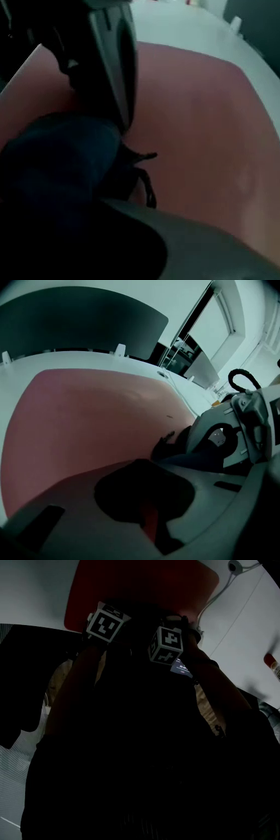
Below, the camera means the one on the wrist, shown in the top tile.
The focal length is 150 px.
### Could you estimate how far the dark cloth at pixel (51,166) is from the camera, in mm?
roughly 77 mm

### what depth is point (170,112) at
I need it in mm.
roughly 185 mm

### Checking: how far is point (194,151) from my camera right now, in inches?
roughly 6.6 in

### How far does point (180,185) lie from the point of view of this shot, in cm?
roughly 14.4 cm

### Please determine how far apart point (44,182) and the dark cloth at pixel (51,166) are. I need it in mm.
roughly 11 mm

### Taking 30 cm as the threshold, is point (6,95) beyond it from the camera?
nope

